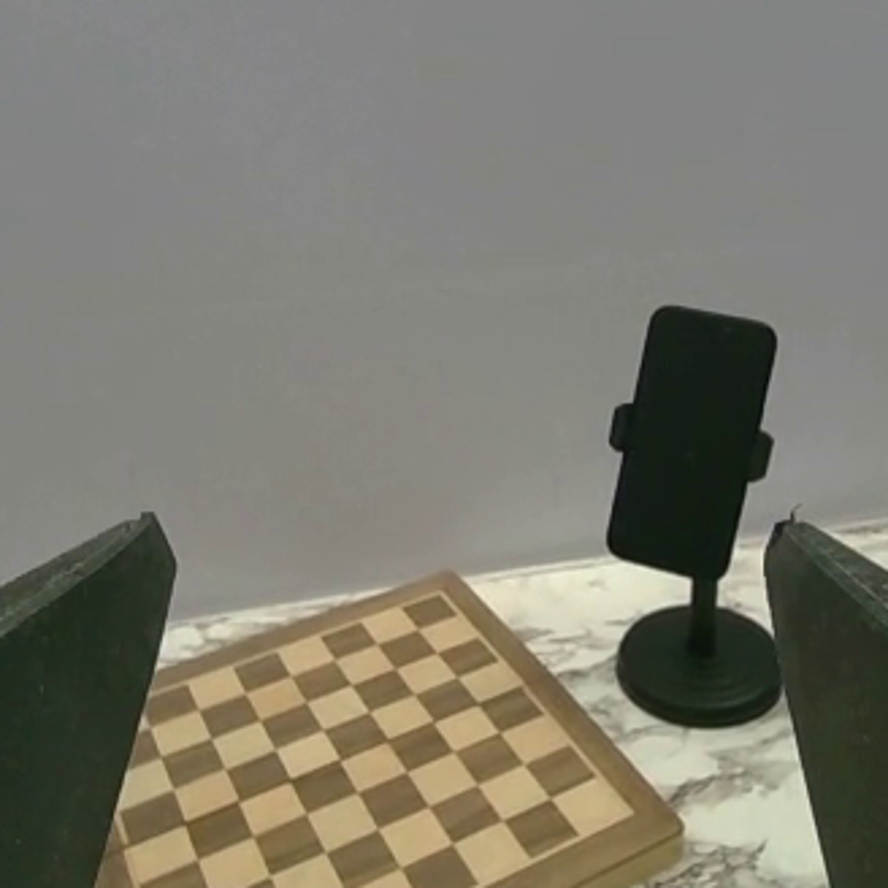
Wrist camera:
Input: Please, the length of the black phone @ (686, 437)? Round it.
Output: close to 14 cm
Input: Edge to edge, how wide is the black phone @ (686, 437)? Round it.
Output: Somewhere near 8 cm.
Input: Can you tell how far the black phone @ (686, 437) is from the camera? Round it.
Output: Roughly 58 cm.
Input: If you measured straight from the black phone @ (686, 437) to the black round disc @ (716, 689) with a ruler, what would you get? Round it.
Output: roughly 19 cm
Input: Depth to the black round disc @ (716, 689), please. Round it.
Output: The camera is 68 cm from the black round disc @ (716, 689).
